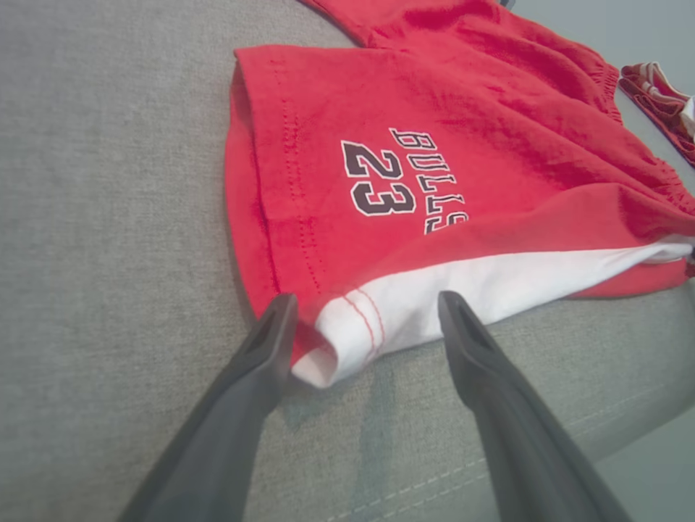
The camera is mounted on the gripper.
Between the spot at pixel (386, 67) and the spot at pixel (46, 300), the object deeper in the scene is the spot at pixel (386, 67).
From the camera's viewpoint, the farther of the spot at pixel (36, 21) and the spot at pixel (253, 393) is the spot at pixel (36, 21).
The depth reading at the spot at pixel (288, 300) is 3.8 inches.
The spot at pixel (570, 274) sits 6.5 inches from the camera.
